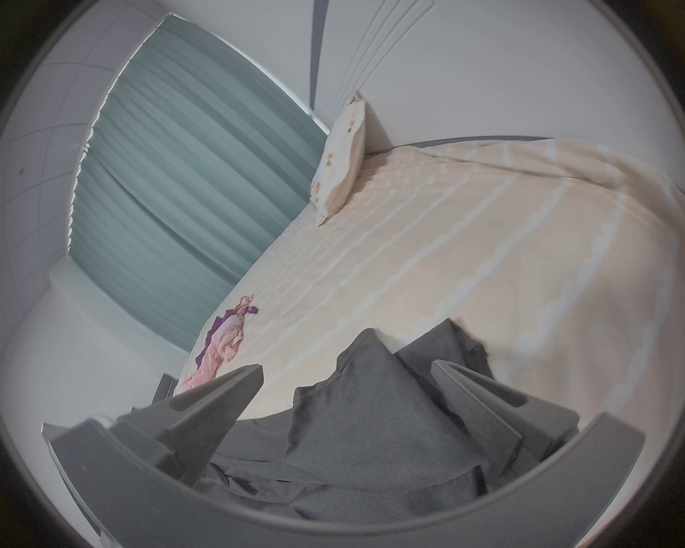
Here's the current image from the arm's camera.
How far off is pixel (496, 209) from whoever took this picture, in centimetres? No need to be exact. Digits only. 18
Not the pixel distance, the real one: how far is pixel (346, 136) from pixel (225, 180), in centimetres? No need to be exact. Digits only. 127
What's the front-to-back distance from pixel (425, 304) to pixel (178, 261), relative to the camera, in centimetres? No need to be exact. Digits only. 127
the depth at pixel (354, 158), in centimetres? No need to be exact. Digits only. 53
